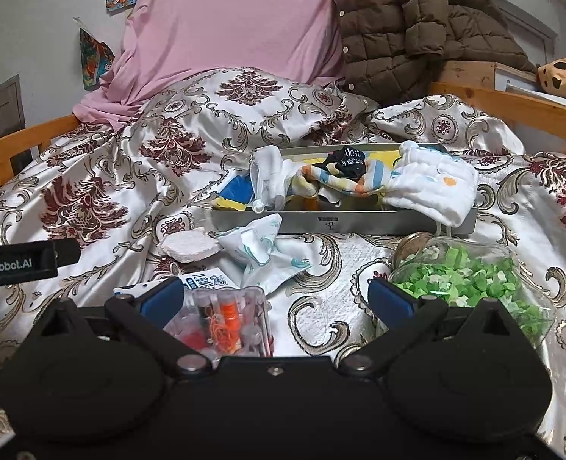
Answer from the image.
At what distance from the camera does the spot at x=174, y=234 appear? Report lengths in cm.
33.7 centimeters.
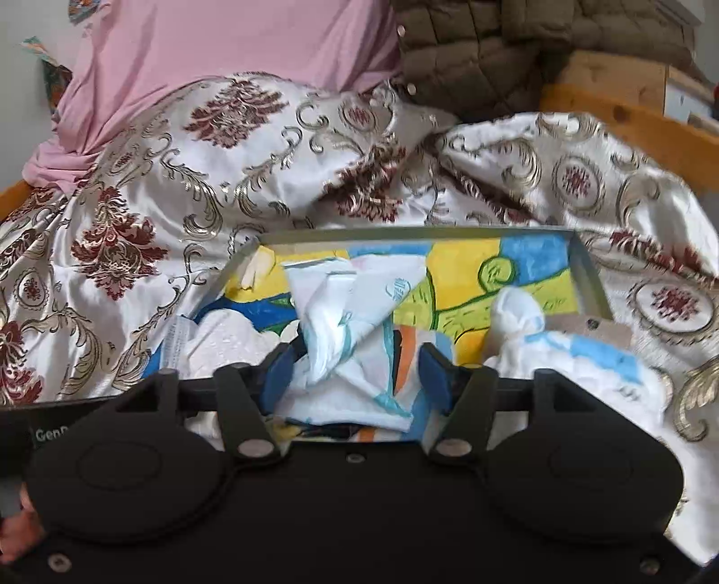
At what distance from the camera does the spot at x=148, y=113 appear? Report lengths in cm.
51.3 centimeters.
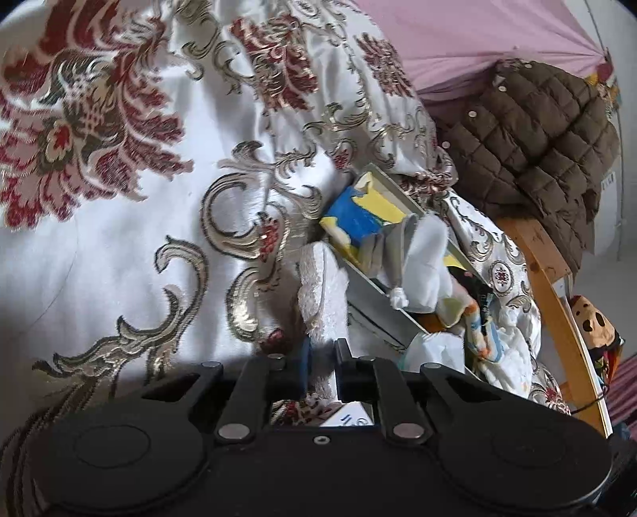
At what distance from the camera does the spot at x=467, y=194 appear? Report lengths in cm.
71.6 centimeters.
